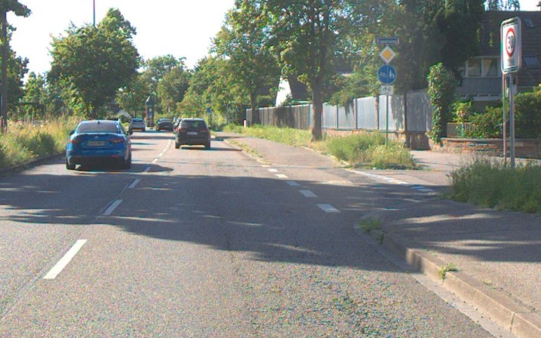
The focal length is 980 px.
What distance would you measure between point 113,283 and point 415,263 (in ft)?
11.0

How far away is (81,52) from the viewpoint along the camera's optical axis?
7596 centimetres

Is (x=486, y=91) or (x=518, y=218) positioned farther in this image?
(x=486, y=91)

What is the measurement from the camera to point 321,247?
12.2 m

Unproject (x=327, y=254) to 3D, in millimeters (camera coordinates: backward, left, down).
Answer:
(-11554, -660, 948)

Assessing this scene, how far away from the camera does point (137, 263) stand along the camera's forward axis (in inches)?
422

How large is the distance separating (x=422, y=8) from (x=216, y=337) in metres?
46.2

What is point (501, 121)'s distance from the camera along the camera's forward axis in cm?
3173

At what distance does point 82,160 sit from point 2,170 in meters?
2.27

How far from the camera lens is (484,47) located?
6286 cm

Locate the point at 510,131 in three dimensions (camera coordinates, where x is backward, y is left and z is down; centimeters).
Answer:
(-3157, -761, -114)

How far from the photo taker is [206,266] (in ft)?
34.5

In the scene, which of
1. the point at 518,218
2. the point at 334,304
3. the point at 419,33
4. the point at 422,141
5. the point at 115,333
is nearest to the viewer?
the point at 115,333

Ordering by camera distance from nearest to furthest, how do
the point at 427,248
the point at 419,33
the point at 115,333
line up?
1. the point at 115,333
2. the point at 427,248
3. the point at 419,33

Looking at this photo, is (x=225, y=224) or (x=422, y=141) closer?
(x=225, y=224)

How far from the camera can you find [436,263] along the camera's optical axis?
10.0m

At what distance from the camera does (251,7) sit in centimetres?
4456

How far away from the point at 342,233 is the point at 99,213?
4.61 m

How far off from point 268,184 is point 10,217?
8.38m

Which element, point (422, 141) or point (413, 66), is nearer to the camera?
point (422, 141)

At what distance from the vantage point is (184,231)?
13.6m

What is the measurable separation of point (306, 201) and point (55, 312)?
35.6ft

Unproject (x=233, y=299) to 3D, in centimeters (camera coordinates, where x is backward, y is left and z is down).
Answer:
(-870, 33, 109)
